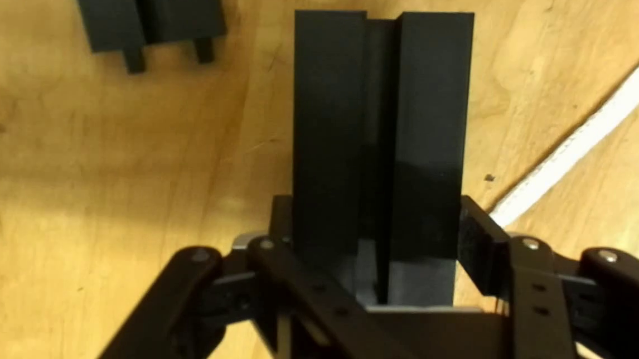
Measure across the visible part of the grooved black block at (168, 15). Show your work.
Actual size ≈ 6.5 cm
Endpoints: (82, 15), (222, 15)
Size in pixels = 222 - 82 = 140 px
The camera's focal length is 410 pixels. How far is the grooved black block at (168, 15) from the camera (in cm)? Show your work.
Depth = focal length × actual size / size in pixels = 410 × 6.5 / 140 = 19.0 cm
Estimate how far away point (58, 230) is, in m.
0.229
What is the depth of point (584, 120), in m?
0.244
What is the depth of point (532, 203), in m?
0.253
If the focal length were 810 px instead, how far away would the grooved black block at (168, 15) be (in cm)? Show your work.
Depth = focal length × actual size / size in pixels = 810 × 6.5 / 140 = 37.6 cm
